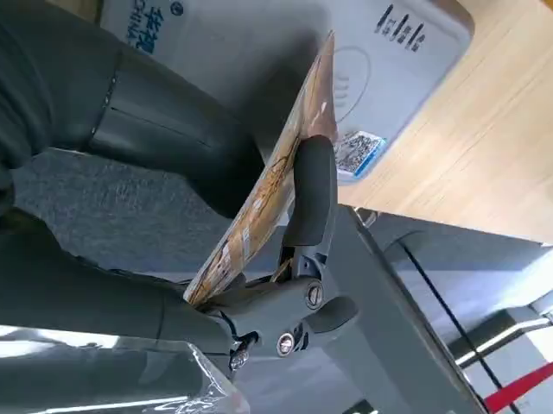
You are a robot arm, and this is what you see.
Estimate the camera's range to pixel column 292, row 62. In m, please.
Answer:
~0.120 m
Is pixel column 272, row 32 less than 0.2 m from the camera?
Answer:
yes
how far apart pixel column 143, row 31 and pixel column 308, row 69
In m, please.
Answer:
~0.052 m
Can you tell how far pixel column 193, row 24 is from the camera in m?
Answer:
~0.102 m
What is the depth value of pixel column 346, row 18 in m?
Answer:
~0.115 m
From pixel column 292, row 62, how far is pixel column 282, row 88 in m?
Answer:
~0.009 m
